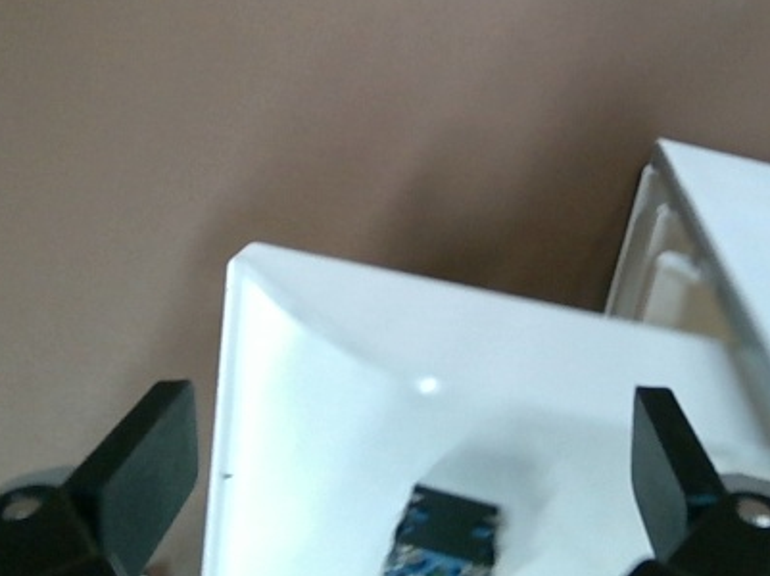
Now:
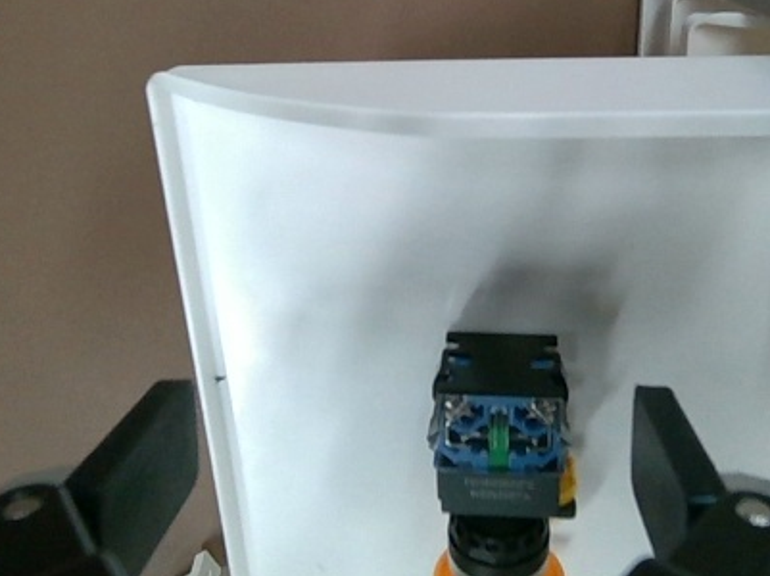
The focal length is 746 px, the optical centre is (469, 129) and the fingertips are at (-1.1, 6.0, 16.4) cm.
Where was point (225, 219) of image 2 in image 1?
[260, 365]
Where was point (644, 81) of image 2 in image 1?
[597, 354]
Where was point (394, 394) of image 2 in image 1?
[360, 520]
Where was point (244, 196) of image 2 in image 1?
[282, 361]
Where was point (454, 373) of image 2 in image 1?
[412, 525]
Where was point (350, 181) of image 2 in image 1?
[362, 374]
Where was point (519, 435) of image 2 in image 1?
out of view
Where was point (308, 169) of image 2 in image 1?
[334, 359]
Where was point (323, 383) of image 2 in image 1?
[307, 499]
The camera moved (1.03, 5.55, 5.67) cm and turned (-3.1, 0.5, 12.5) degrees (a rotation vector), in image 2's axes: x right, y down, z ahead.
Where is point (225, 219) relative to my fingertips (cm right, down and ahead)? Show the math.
In image 1: (260, 365)
Lens distortion: small
With the camera's turn undone = (260, 365) rotated by (3.1, -0.5, -12.5) degrees = (308, 362)
Parallax in y = 362 - 219 = 143 px
Pixels from centre = 362 - 129 = 233 px
Depth = (focal length · move down - pixels from centre · move ahead) / parallax = (746 · 5.55 - 233 · 5.67) / 143 = (4140.3 - 1321.11) / 143 = 2819.19 / 143 = 19.7 cm
Right of the camera = (x - centre x) · depth / focal length = (225 - 469) · 19.7 / 746 = -6.4 cm
Down from the camera = (y - centre y) · depth / focal length = (219 - 129) · 19.7 / 746 = 2.4 cm
From the fingertips = (right, down, depth) - fingertips = (-6.4, 2.4, 19.7) - (-1.1, 6.0, 16.4) = (-5.3, -3.6, 3.3) cm
Would closing now pinch that exact spot? no
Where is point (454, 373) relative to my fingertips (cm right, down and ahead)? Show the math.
In image 1: (412, 525)
Lens distortion: small
With the camera's turn undone = (412, 525) rotated by (3.1, -0.5, -12.5) degrees = (488, 479)
Parallax in y = 479 - 373 = 106 px
Pixels from centre = 479 - 129 = 350 px
Depth = (focal length · move down - pixels from centre · move ahead) / parallax = (746 · 5.55 - 350 · 5.67) / 106 = (4140.3 - 1984.5) / 106 = 2155.8 / 106 = 20.3 cm
Right of the camera = (x - centre x) · depth / focal length = (454 - 469) · 20.3 / 746 = -0.4 cm
Down from the camera = (y - centre y) · depth / focal length = (373 - 129) · 20.3 / 746 = 6.6 cm
From the fingertips = (right, down, depth) - fingertips = (-0.4, 6.6, 20.3) - (-1.1, 6.0, 16.4) = (0.7, 0.6, 3.9) cm
Would closing now pinch that exact spot? no
